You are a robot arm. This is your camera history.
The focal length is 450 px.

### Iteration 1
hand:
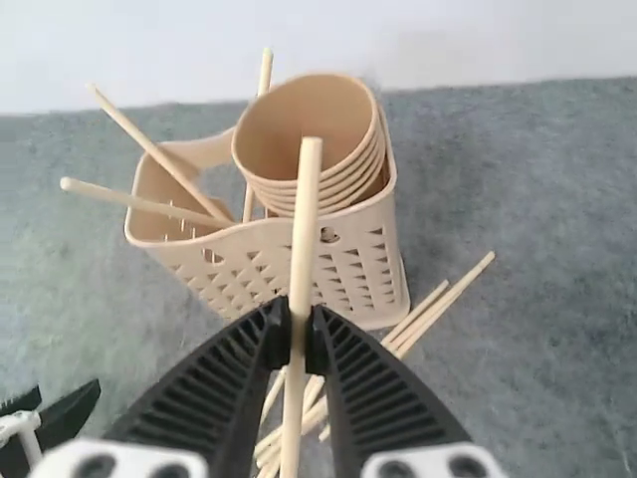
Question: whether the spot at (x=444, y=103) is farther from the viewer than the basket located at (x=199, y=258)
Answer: yep


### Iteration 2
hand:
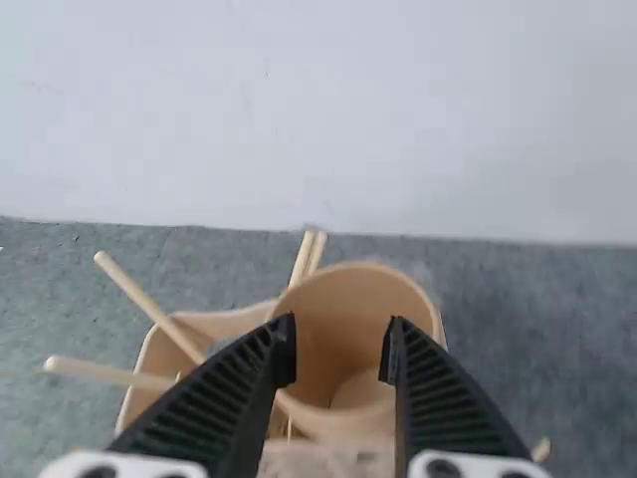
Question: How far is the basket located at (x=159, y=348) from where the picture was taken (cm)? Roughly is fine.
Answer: approximately 24 centimetres

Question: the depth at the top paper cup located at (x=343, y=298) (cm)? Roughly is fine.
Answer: approximately 23 centimetres

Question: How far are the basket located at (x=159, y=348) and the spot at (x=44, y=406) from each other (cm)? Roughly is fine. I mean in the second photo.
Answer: approximately 24 centimetres

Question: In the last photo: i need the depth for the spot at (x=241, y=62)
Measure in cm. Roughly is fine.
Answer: approximately 35 centimetres


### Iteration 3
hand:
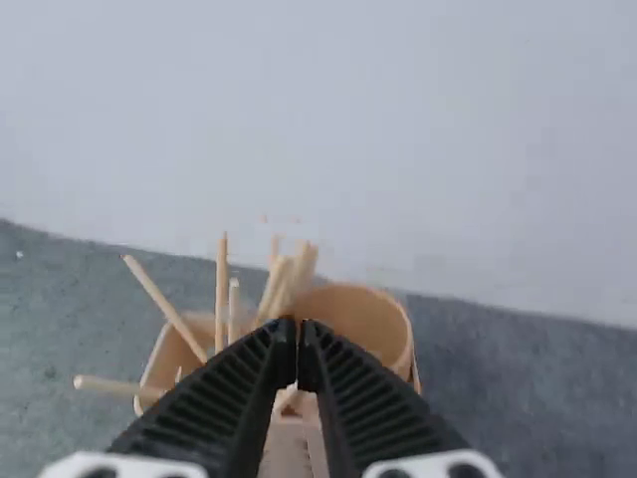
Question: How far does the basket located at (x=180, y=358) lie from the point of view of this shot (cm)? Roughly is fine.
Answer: approximately 28 centimetres

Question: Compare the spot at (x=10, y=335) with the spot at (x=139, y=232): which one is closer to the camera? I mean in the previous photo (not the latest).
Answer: the spot at (x=10, y=335)

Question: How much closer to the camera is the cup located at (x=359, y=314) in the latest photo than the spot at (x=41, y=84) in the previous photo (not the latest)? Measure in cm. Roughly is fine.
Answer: 14 centimetres

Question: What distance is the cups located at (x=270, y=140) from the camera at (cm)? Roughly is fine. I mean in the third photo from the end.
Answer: approximately 26 centimetres

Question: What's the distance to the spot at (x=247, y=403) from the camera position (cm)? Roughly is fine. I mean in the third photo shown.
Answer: approximately 9 centimetres

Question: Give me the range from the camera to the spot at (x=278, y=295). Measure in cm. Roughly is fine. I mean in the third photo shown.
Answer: approximately 26 centimetres

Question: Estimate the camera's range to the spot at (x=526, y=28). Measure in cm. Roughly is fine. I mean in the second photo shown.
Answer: approximately 29 centimetres

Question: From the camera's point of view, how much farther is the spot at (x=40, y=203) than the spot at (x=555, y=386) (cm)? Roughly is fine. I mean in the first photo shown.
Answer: approximately 21 centimetres

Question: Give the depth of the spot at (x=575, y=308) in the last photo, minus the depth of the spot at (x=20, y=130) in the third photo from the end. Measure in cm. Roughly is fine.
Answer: -12 centimetres

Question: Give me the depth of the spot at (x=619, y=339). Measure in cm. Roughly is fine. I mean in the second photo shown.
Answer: approximately 37 centimetres

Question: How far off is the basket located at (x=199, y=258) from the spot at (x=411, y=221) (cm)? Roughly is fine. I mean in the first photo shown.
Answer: approximately 22 centimetres

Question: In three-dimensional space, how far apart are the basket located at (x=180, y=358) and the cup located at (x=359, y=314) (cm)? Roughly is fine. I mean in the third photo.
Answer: approximately 12 centimetres

